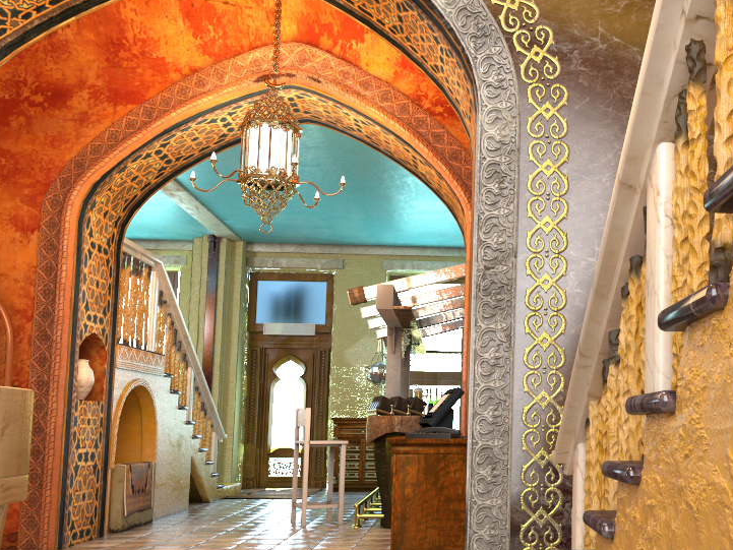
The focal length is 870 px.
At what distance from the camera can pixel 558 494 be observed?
478cm

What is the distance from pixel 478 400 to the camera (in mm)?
4819

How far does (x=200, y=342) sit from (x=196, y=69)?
7.73 metres

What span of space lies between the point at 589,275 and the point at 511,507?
4.68 feet

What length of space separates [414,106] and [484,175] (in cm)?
371

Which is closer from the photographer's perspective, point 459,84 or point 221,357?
point 459,84

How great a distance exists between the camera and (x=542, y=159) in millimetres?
5134

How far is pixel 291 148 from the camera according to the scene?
7617mm

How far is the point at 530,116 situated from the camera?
5191 millimetres

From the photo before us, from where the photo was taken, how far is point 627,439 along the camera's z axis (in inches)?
111

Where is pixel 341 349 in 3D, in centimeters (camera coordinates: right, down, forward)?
(-42, 136, 1613)

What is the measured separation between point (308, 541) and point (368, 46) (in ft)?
15.6

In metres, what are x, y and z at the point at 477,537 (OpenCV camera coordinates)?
(0.62, 1.45, 4.69)

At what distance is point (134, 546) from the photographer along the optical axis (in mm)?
8421

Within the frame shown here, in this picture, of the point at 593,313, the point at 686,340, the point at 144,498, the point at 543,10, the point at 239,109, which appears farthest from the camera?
the point at 144,498

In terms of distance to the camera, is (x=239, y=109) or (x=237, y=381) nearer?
(x=239, y=109)

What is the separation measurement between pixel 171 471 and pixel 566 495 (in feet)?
25.0

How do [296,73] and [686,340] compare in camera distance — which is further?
[296,73]

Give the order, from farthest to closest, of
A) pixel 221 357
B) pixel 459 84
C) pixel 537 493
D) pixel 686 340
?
1. pixel 221 357
2. pixel 459 84
3. pixel 537 493
4. pixel 686 340

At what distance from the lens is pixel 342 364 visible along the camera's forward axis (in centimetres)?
1607

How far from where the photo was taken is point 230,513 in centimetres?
1142

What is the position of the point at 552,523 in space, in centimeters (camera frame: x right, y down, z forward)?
(106, 141, 476)

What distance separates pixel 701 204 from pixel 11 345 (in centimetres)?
765
